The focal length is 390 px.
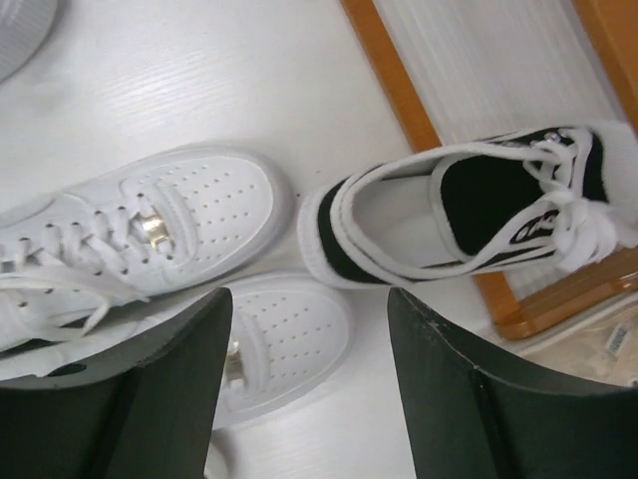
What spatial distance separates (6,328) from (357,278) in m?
0.189

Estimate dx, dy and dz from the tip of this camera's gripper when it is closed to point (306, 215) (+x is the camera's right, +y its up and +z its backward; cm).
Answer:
(-0.4, 3.8, -9.7)

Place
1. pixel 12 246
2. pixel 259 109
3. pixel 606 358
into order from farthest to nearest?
pixel 259 109, pixel 606 358, pixel 12 246

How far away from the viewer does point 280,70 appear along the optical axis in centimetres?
30.6

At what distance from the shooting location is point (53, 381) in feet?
0.206

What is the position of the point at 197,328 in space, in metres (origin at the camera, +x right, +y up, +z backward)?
(-0.032, -0.023, -0.102)

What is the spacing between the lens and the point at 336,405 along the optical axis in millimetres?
307

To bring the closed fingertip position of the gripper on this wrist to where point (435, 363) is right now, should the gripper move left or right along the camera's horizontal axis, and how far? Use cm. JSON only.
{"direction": "right", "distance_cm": 3.1}

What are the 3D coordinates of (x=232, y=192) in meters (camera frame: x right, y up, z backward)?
(-0.055, 0.033, -0.251)

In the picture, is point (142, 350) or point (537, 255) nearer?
point (142, 350)

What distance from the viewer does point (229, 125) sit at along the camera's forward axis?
11.98 inches

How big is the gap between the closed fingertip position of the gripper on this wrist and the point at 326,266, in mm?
87

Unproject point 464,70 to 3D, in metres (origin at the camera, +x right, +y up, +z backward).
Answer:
(0.115, 0.137, -0.308)

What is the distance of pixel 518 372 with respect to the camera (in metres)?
0.072

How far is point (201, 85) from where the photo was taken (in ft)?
0.996

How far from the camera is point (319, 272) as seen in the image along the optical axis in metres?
0.250

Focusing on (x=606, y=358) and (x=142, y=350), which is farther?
(x=606, y=358)

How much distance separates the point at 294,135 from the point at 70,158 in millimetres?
174

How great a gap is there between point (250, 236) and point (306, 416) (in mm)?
153

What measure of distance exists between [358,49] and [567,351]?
268mm

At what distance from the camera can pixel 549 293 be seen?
30.0 cm

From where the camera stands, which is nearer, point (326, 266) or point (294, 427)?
point (326, 266)

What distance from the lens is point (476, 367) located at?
0.250ft

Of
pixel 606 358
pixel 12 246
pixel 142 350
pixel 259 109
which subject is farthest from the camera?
pixel 259 109

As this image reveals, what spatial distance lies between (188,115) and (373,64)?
0.147 metres

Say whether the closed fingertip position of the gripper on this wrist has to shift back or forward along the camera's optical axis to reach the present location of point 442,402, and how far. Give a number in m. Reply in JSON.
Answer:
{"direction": "back", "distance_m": 0.061}

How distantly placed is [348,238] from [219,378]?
0.323ft
